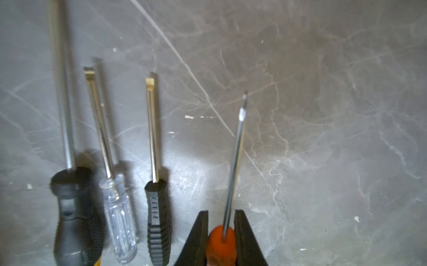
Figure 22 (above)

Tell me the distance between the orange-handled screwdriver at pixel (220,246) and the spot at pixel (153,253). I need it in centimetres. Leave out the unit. 8.5
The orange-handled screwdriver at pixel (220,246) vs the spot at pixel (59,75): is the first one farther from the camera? Nope.
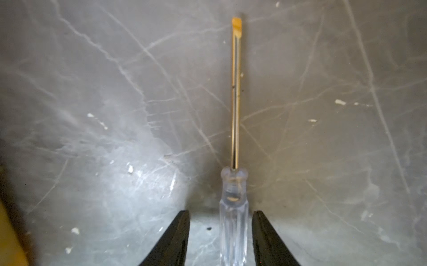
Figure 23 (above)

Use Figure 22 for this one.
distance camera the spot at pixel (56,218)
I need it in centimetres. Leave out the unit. 12.2
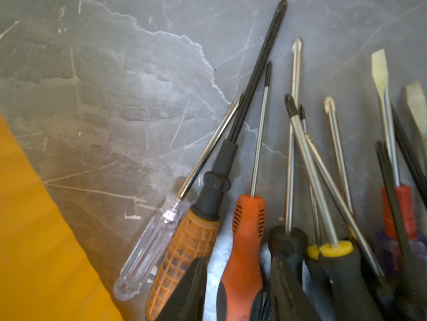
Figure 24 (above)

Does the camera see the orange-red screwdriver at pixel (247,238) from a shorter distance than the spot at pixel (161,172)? Yep.
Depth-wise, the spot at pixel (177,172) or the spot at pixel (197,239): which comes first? spot at pixel (197,239)
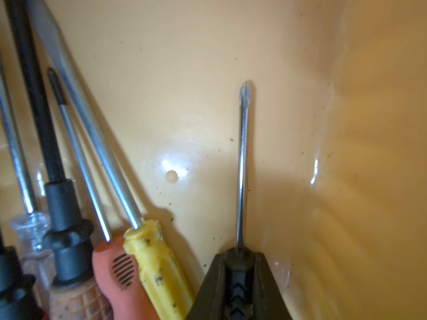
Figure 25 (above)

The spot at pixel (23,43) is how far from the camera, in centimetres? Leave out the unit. 8.0
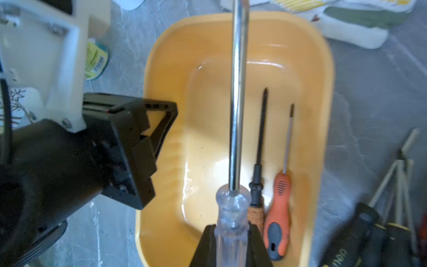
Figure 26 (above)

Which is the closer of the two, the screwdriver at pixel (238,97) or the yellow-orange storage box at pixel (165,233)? screwdriver
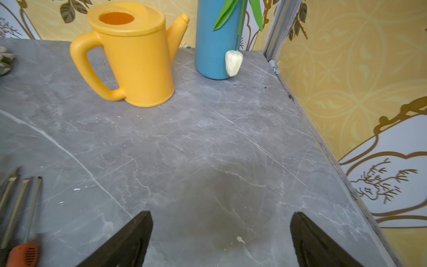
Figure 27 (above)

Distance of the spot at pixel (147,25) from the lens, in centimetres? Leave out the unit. 19.3
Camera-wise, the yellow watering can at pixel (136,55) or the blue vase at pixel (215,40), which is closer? yellow watering can
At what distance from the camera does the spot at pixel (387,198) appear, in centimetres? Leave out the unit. 24.2
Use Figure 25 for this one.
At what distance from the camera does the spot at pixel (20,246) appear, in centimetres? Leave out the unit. 9.1
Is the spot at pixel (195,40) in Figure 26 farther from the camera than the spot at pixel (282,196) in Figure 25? Yep.
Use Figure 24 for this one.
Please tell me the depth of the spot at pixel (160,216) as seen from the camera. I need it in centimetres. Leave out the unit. 14.1
